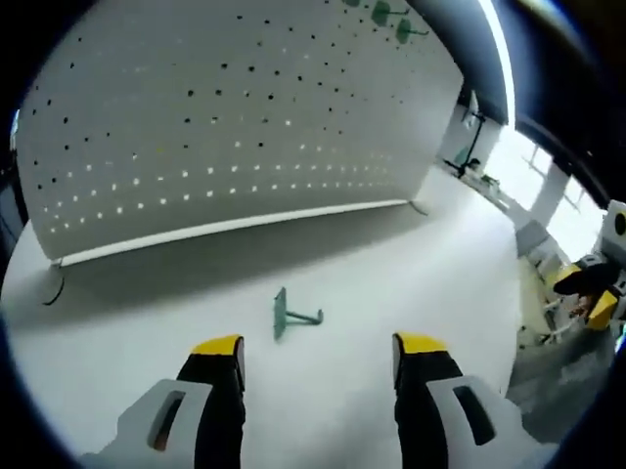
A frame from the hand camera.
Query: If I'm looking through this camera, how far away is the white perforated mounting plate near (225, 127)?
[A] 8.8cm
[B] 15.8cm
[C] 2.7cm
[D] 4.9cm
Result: [B] 15.8cm
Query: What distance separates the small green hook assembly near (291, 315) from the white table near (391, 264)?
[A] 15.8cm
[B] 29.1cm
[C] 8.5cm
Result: [A] 15.8cm
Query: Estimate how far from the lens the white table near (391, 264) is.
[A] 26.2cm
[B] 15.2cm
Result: [A] 26.2cm
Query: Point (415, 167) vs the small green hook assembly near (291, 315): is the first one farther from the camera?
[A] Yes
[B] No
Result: [A] Yes
